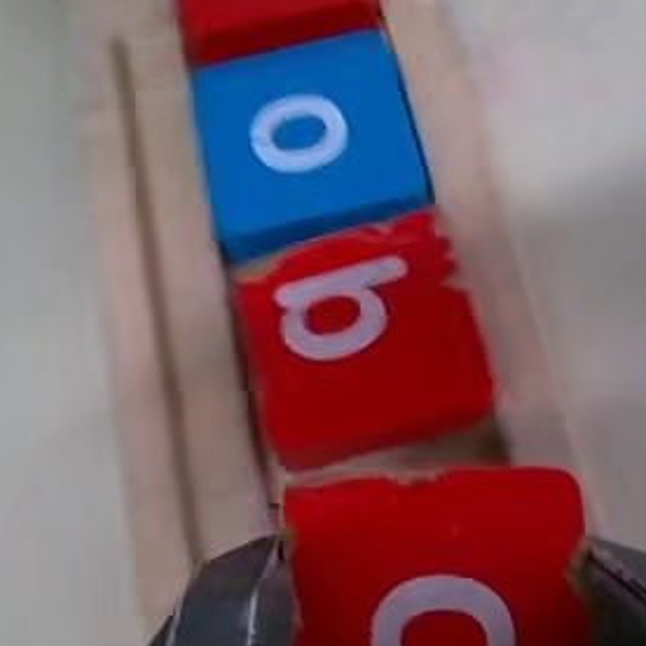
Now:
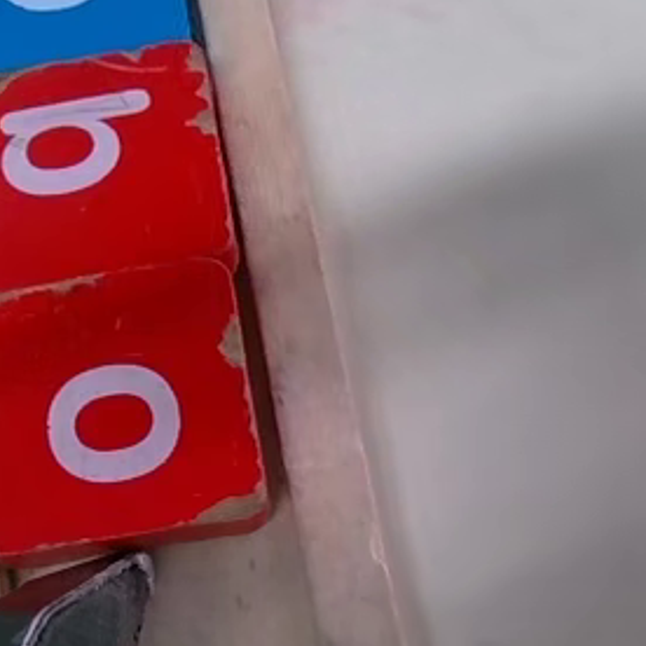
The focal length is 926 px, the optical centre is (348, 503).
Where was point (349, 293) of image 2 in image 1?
[556, 343]
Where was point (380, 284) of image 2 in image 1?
[583, 333]
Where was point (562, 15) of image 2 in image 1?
out of view
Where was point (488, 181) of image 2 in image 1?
out of view
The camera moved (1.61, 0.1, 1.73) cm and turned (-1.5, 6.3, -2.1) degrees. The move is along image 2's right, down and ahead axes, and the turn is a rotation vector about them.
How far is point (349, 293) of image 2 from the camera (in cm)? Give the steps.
In image 1: (556, 343)
Lens distortion: small
With the camera's turn undone = (556, 343) rotated by (1.5, -6.3, 2.1) degrees = (458, 327)
Shift in x = 458 - 349 = 109 px
Pixels from centre = 458 - 348 = 110 px
Depth = (focal length * move right - pixels from centre * move ahead) / shift = (926 * 1.61 - 110 * 1.73) / 109 = (1490.86 - 190.3) / 109 = 1300.56 / 109 = 11.9 cm
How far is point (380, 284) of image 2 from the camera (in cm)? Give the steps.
In image 1: (583, 333)
Lens distortion: small
With the camera's turn undone = (583, 333) rotated by (1.5, -6.3, 2.1) degrees = (484, 319)
Shift in x = 484 - 380 = 104 px
Pixels from centre = 484 - 348 = 136 px
Depth = (focal length * move right - pixels from centre * move ahead) / shift = (926 * 1.61 - 136 * 1.73) / 104 = (1490.86 - 235.28) / 104 = 1255.58 / 104 = 12.1 cm
